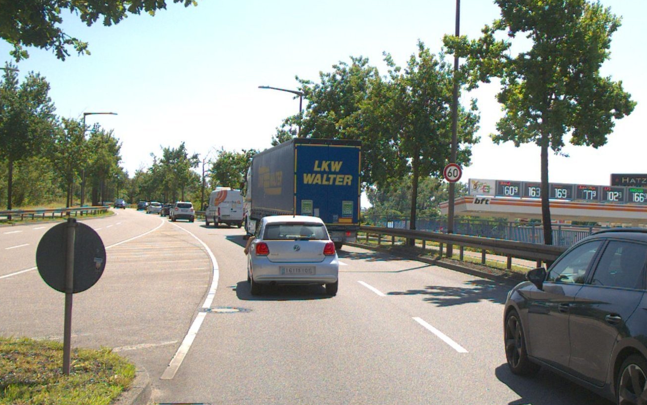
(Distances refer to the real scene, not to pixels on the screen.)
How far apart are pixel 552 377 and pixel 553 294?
3.48 ft

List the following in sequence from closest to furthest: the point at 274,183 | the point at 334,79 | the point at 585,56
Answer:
the point at 585,56 → the point at 274,183 → the point at 334,79

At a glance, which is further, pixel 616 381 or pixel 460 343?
pixel 460 343

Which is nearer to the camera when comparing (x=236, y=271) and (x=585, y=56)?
(x=585, y=56)

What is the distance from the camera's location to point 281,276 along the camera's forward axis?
1431 centimetres

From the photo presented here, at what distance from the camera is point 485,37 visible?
18589 mm

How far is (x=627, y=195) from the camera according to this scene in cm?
5046

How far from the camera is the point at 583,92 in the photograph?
57.7 ft

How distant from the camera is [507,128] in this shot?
1842 cm

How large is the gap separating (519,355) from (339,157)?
21.9m

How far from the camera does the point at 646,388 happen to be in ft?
17.2

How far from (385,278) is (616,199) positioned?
36.4 metres

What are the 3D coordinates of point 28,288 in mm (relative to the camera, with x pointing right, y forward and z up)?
(-5705, 15563, -1589)

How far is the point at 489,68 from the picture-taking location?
19.3m

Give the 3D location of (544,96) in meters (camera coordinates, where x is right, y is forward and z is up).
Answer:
(5.14, 18.44, 2.35)

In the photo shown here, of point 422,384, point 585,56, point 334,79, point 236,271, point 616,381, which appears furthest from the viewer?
point 334,79

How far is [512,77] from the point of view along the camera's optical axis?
18.0m

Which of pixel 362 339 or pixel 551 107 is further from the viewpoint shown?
pixel 551 107

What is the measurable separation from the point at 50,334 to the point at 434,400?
5.75 m

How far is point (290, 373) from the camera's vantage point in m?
7.89

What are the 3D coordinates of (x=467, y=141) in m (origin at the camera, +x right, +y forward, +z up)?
(5.42, 29.93, 2.17)

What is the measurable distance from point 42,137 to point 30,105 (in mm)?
2500

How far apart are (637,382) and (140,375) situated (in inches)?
164
